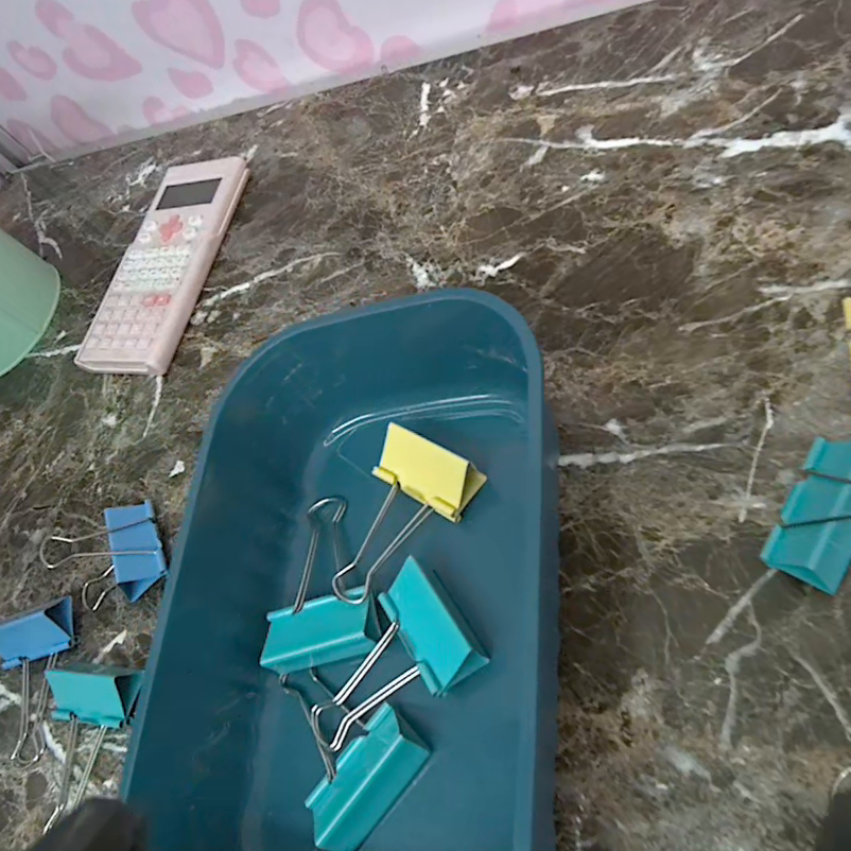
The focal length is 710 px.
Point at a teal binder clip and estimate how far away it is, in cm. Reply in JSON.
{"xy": [381, 763], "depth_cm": 28.1}
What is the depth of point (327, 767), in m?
0.304
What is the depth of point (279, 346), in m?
0.339
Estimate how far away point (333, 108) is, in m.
0.520
